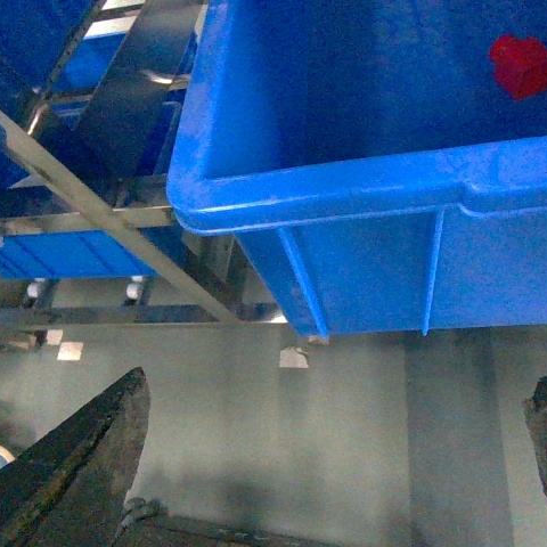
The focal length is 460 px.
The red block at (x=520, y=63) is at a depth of 38.6 cm.
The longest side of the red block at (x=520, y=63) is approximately 6.2 cm.
